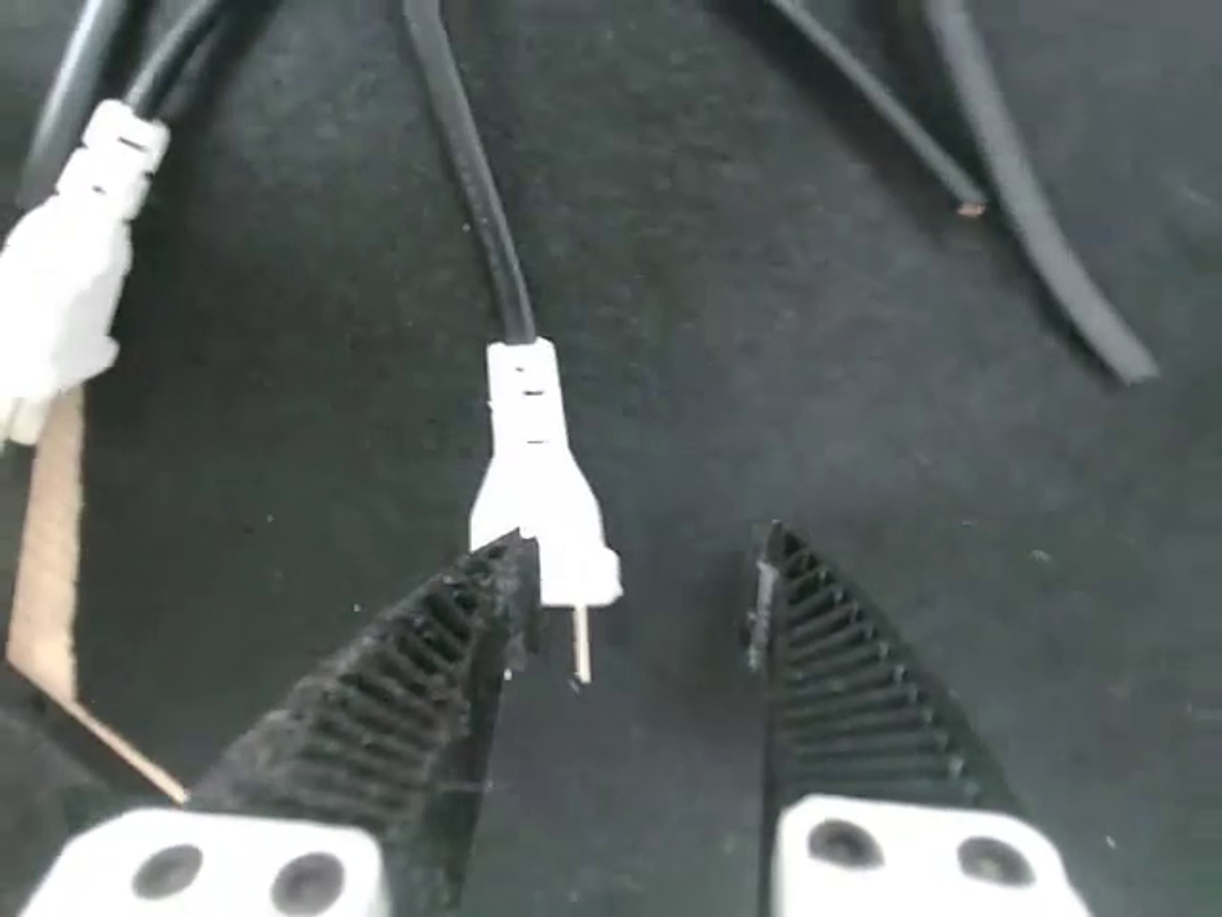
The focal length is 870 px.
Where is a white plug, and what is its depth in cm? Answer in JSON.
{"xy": [537, 495], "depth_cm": 12.9}
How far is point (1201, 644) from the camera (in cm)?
14.1
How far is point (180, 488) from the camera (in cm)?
13.7
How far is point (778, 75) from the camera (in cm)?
11.2
